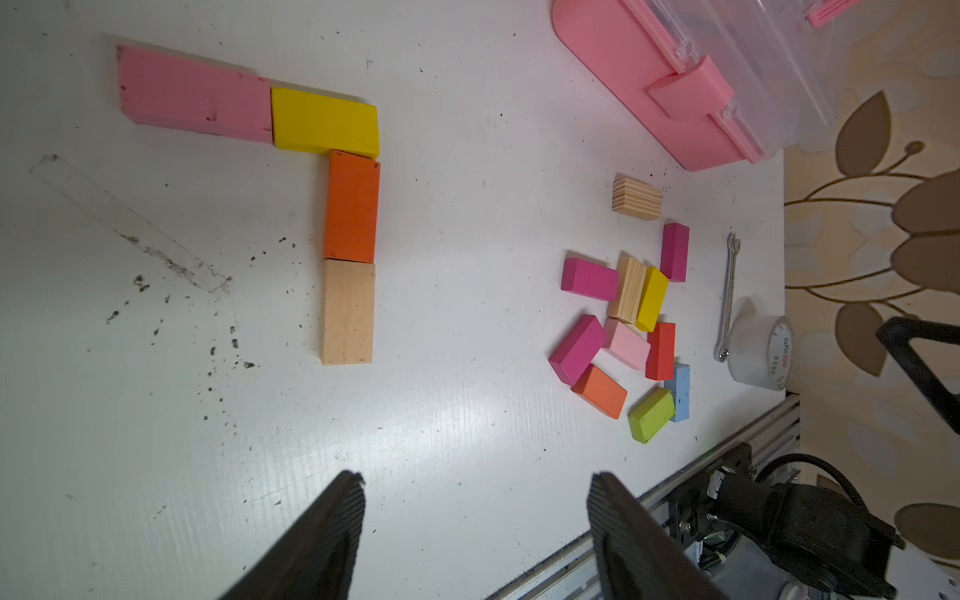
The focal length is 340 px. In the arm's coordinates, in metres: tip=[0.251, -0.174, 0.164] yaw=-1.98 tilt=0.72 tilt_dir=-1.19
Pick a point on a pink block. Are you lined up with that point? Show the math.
Pink block: at (195, 93)
Spot straight below the gripper: (360, 384)
Gap right in the picture ~ -0.084 m
Gap up in the picture ~ 0.148 m
Picture right, in the arm's axes = (cos(yaw), sin(yaw)) = (cos(-1.98), sin(-1.98)) = (-0.398, -0.917)
Picture up, in the arm's axes = (-sin(yaw), cos(yaw)) = (0.917, -0.398)
Move = gap right * picture right + gap up * picture up = -0.084 * (-0.398, -0.917) + 0.148 * (0.917, -0.398) = (0.169, 0.018) m
New position = tip + move = (0.251, -0.174) + (0.169, 0.018) = (0.420, -0.156) m
Length of the move = sqrt(0.169**2 + 0.018**2) = 0.170 m
Lined up (within 0.02 m)? 0.170 >= 0.02, so no
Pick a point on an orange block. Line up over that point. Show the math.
Orange block: at (351, 207)
Spot straight below the gripper: (360, 384)
Gap right in the picture ~ -0.010 m
Gap up in the picture ~ 0.105 m
Picture right, in the arm's axes = (cos(yaw), sin(yaw)) = (cos(-1.98), sin(-1.98)) = (-0.398, -0.917)
Picture up, in the arm's axes = (-sin(yaw), cos(yaw)) = (0.917, -0.398)
Move = gap right * picture right + gap up * picture up = -0.010 * (-0.398, -0.917) + 0.105 * (0.917, -0.398) = (0.100, -0.033) m
New position = tip + move = (0.251, -0.174) + (0.100, -0.033) = (0.351, -0.207) m
Length of the move = sqrt(0.100**2 + (-0.033)**2) = 0.105 m
Lined up to begin with (within 0.02 m)? 0.105 >= 0.02, so no
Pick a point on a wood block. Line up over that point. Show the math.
Wood block: at (346, 312)
Spot straight below the gripper: (360, 384)
Gap right in the picture ~ -0.012 m
Gap up in the picture ~ 0.045 m
Picture right, in the arm's axes = (cos(yaw), sin(yaw)) = (cos(-1.98), sin(-1.98)) = (-0.398, -0.917)
Picture up, in the arm's axes = (-sin(yaw), cos(yaw)) = (0.917, -0.398)
Move = gap right * picture right + gap up * picture up = -0.012 * (-0.398, -0.917) + 0.045 * (0.917, -0.398) = (0.046, -0.007) m
New position = tip + move = (0.251, -0.174) + (0.046, -0.007) = (0.297, -0.181) m
Length of the move = sqrt(0.046**2 + (-0.007)**2) = 0.047 m
Lined up to begin with (within 0.02 m)? 0.047 >= 0.02, so no
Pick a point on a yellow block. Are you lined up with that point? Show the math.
Yellow block: at (325, 121)
Spot straight below the gripper: (360, 384)
Gap right in the picture ~ -0.025 m
Gap up in the picture ~ 0.149 m
Picture right, in the arm's axes = (cos(yaw), sin(yaw)) = (cos(-1.98), sin(-1.98)) = (-0.398, -0.917)
Picture up, in the arm's axes = (-sin(yaw), cos(yaw)) = (0.917, -0.398)
Move = gap right * picture right + gap up * picture up = -0.025 * (-0.398, -0.917) + 0.149 * (0.917, -0.398) = (0.147, -0.036) m
New position = tip + move = (0.251, -0.174) + (0.147, -0.036) = (0.398, -0.210) m
Length of the move = sqrt(0.147**2 + (-0.036)**2) = 0.151 m
Lined up (within 0.02 m)? 0.151 >= 0.02, so no
